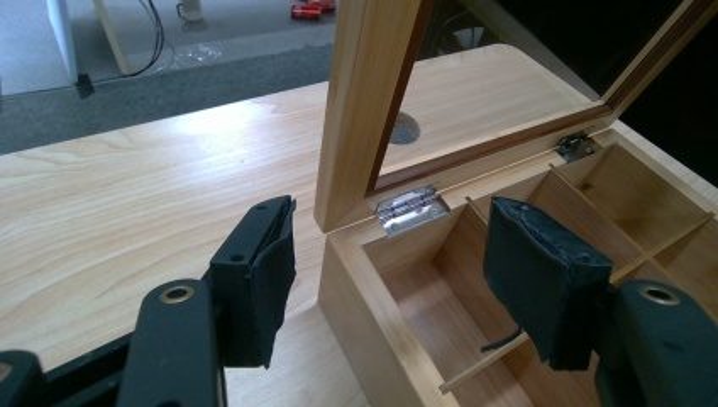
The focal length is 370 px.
Measured across, the hinge at pixel (410, 207) comes to 0.6 in.
